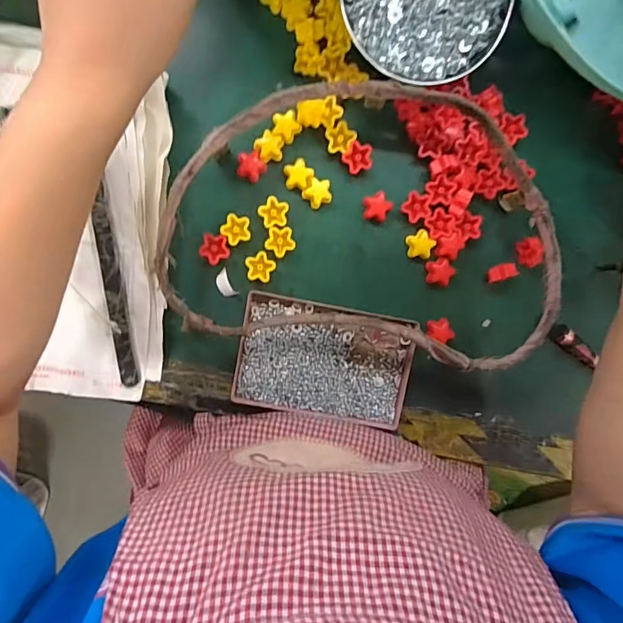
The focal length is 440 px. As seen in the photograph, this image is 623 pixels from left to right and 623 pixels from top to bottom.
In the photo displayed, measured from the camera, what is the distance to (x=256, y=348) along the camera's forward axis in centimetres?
40.7

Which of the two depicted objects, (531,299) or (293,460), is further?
(531,299)

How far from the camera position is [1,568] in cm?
18.2

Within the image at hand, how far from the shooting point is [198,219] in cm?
40.8

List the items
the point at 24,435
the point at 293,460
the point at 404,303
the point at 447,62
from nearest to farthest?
the point at 293,460 → the point at 447,62 → the point at 404,303 → the point at 24,435

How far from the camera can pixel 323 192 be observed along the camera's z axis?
1.304 feet

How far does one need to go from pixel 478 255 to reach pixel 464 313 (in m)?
0.055

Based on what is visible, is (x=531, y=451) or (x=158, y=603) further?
(x=531, y=451)

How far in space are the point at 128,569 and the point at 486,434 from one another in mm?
356

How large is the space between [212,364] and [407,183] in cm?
24.8

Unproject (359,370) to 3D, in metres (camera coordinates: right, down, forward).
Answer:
(0.046, 0.057, 0.420)

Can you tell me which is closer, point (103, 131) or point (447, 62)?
point (103, 131)

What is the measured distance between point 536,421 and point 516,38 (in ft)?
1.164

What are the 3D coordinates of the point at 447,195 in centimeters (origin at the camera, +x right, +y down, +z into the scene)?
(12.1, -10.2, 40.1)

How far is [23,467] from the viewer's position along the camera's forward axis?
1089 mm

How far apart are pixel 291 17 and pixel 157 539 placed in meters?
0.407

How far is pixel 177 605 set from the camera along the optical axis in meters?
0.186

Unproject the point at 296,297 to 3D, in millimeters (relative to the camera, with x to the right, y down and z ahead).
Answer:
(-15, -12, 412)

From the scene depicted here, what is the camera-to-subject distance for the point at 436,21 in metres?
0.354

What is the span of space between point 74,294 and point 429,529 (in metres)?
0.347

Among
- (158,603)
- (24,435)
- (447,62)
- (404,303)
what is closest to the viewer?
(158,603)

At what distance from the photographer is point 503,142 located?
1.158ft

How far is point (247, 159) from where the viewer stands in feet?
1.291
